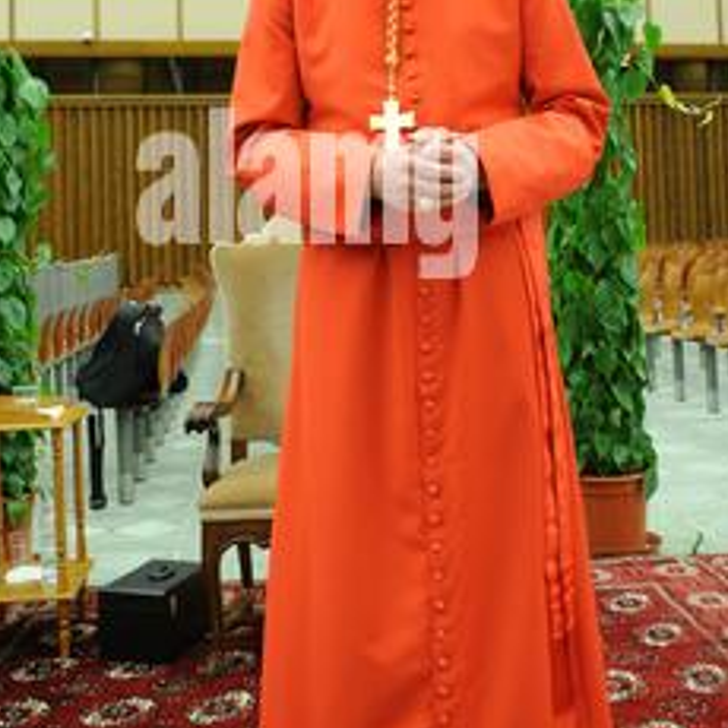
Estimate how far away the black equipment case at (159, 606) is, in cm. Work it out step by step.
Endpoints: (98, 612), (208, 612)
Real size ≈ 25.9 cm
Size in pixels = 208 − 98 = 110 px
Focal length ≈ 1130 px
Depth = focal length × real size ÷ size in pixels = 1130 × 25.9 ÷ 110 = 266.1 cm
